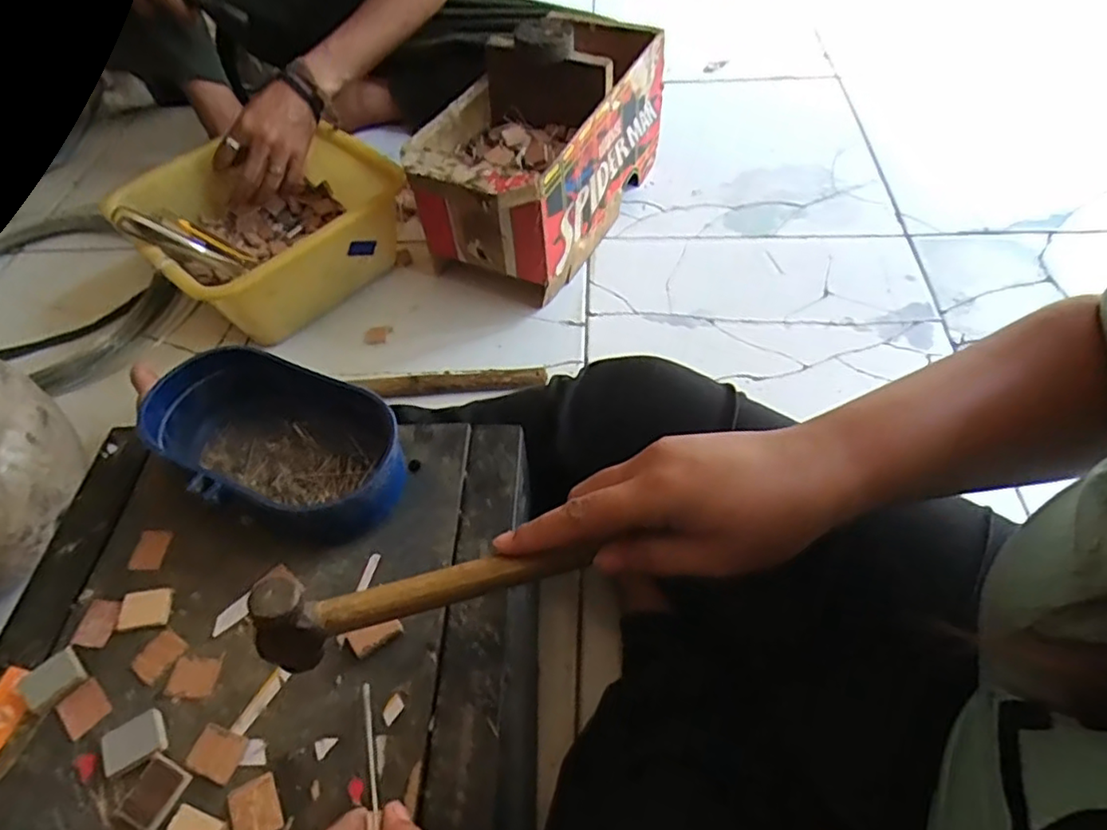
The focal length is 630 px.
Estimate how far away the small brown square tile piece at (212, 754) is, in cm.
29.5
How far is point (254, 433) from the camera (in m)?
0.349
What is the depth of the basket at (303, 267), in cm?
76.2
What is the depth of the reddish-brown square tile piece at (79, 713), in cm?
31.2
